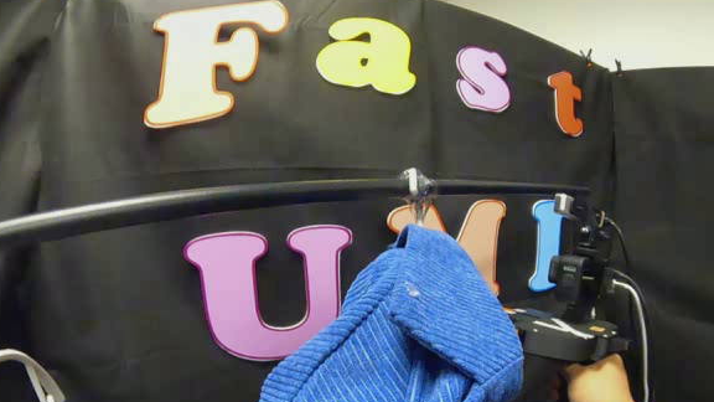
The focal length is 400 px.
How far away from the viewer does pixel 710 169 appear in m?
0.941

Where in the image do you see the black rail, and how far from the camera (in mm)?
[158, 206], 205 mm

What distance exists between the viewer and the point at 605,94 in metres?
1.310

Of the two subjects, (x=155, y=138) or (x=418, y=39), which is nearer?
(x=155, y=138)

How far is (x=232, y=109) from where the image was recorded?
2.247ft

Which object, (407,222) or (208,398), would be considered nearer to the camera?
(208,398)

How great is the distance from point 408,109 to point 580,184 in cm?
66.7

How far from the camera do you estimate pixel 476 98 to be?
0.943 metres

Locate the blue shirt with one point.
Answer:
[388, 388]

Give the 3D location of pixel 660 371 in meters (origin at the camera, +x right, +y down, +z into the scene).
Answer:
(0.887, 0.513, 0.806)

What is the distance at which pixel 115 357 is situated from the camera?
0.532 m

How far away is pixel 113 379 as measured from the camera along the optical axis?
1.702 ft

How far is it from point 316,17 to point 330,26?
38mm

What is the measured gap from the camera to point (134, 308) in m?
0.570

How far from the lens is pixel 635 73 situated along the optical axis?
124.5 cm

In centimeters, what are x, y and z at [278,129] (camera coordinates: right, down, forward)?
(-14.5, -15.3, 71.5)

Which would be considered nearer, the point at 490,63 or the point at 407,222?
the point at 407,222

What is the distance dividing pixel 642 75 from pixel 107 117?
5.544 feet

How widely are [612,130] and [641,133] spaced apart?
125 millimetres
